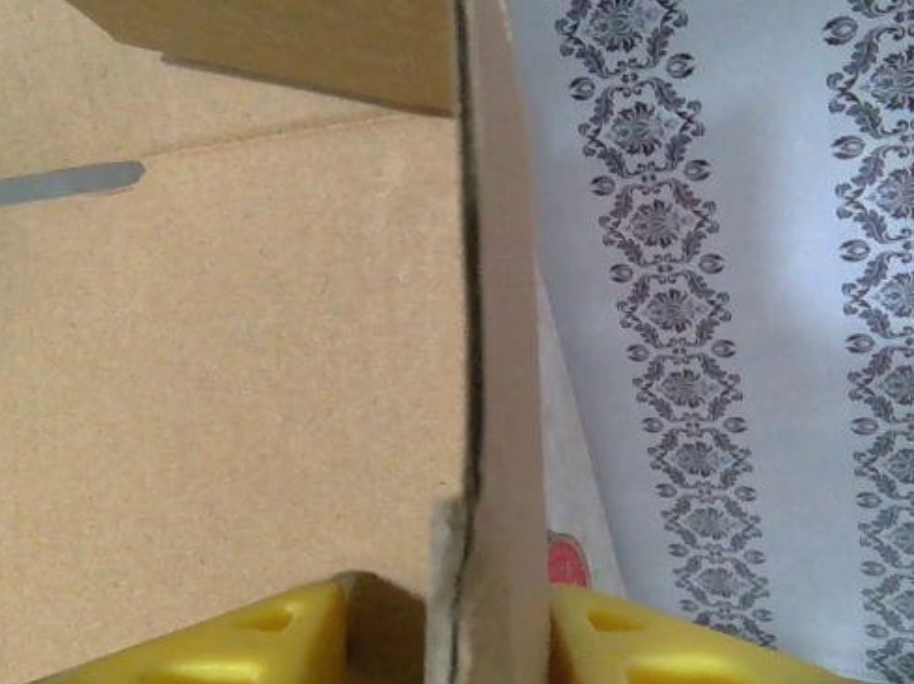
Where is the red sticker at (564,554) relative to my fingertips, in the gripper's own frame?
right by 6.5 cm / down by 19.1 cm / forward by 22.5 cm
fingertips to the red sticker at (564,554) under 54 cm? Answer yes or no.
yes
